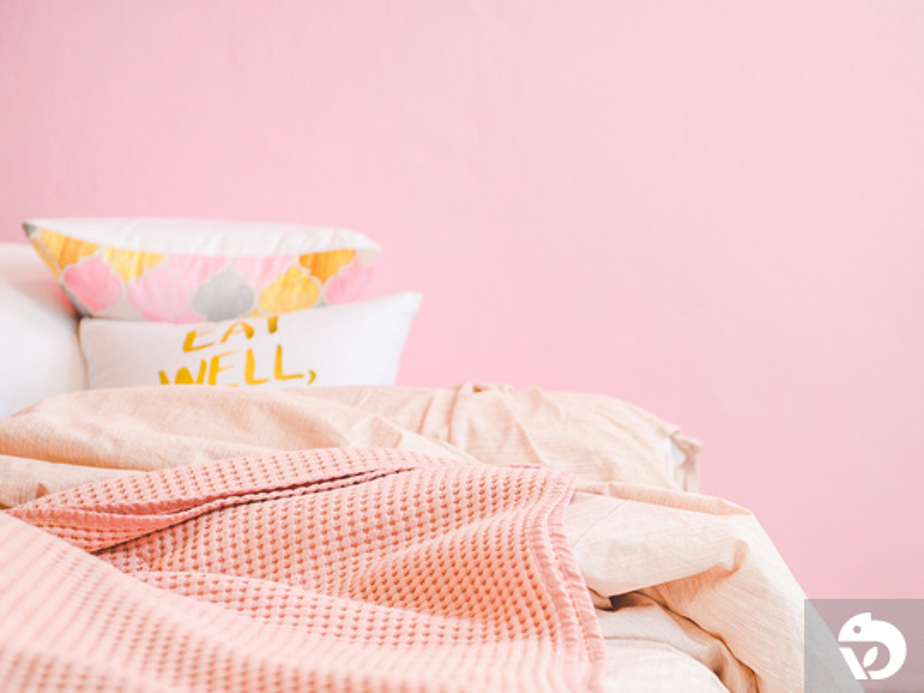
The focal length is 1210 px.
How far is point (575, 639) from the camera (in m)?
0.87
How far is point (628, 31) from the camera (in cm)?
187.7
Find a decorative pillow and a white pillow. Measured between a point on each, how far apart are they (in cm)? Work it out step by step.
Decorative pillow: at (201, 267), depth ≈ 160.5 cm
White pillow: at (255, 348), depth ≈ 149.3 cm
Difference in the image plane ≈ 14.9 cm
Depth difference = 160.5 - 149.3 = 11.2 cm
Distance = sqrt(difference in the image plane^2 + depth difference^2) = sqrt(14.9^2 + 11.2^2) = 18.6 cm
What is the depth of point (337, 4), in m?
1.88
